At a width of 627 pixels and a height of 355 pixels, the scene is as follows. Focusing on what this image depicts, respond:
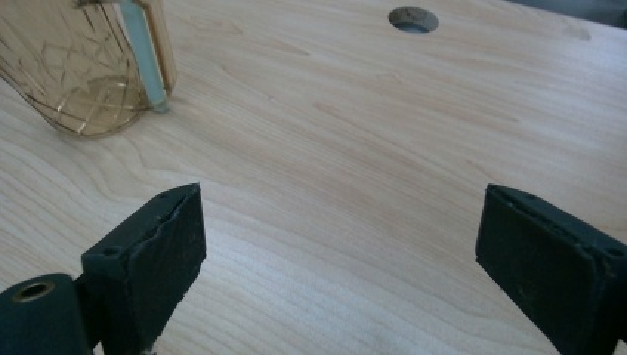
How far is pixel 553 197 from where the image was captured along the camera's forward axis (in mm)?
202

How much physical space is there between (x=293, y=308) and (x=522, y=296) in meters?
0.113

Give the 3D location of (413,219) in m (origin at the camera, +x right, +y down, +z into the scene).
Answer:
(0.060, 0.025, 0.192)

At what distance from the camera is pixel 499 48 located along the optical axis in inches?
11.61

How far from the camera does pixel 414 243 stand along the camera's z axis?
184mm

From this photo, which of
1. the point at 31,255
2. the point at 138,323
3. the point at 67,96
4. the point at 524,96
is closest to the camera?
the point at 138,323

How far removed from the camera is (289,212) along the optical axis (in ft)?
0.637

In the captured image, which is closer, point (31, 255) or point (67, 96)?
point (31, 255)

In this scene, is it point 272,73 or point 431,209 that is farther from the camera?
point 272,73

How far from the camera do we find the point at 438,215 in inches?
7.65

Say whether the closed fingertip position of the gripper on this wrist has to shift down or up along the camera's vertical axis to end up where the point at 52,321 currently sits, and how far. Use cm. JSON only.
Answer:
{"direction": "down", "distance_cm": 1.7}

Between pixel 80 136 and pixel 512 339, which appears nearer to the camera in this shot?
pixel 512 339

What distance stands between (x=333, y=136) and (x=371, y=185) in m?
0.047

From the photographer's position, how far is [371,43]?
29.6cm

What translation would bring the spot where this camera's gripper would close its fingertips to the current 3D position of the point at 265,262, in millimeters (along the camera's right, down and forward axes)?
(-35, 40, 64)

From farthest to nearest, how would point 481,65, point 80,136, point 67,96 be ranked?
1. point 481,65
2. point 80,136
3. point 67,96

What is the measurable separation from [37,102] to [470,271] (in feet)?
0.913

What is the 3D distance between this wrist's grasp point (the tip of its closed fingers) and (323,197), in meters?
0.089

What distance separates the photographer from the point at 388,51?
289 millimetres

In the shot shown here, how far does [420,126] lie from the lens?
23.6cm

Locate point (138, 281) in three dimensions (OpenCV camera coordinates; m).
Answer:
(-0.033, 0.020, 0.061)

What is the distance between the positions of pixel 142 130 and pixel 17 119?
0.323 ft

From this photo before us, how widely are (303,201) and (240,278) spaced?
0.058 metres

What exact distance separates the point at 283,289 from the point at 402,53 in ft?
0.747

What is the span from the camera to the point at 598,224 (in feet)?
0.632

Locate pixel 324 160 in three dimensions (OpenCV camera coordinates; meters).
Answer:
(0.008, -0.011, 0.217)

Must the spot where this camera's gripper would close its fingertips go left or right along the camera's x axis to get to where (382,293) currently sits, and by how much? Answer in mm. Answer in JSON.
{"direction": "right", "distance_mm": 27}
